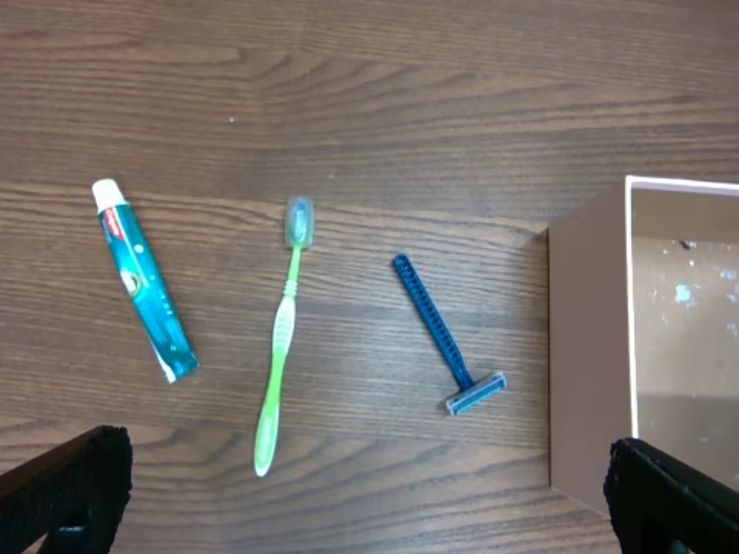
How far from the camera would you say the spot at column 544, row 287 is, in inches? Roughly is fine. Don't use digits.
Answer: Fourteen inches
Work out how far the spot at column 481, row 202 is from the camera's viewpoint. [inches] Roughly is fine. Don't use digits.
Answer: Fifteen inches
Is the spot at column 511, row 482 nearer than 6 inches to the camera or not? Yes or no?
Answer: No
